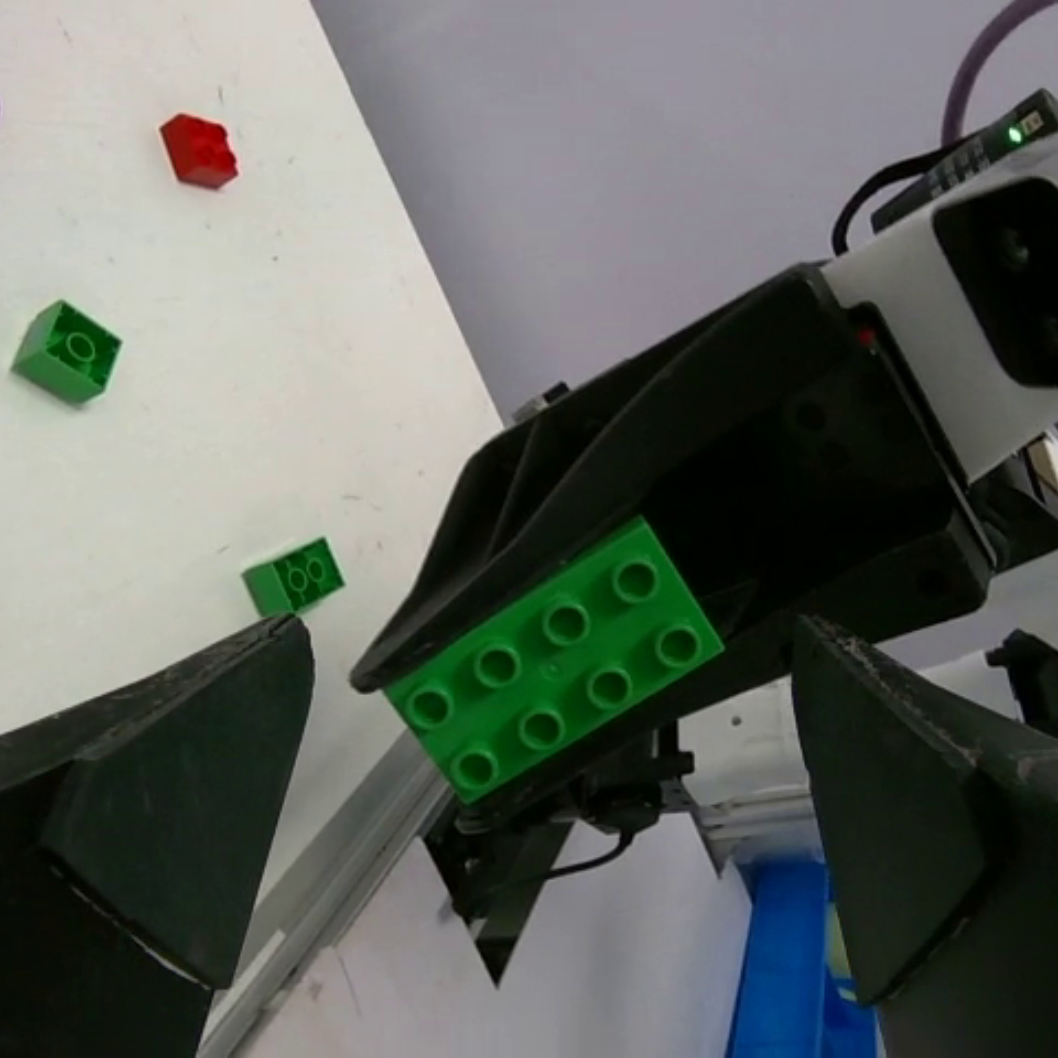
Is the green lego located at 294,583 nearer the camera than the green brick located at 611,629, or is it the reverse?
green brick
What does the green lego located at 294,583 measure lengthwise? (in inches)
2.0
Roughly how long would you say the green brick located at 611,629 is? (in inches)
2.5
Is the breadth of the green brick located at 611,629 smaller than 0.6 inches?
no
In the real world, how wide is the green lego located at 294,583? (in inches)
1.2
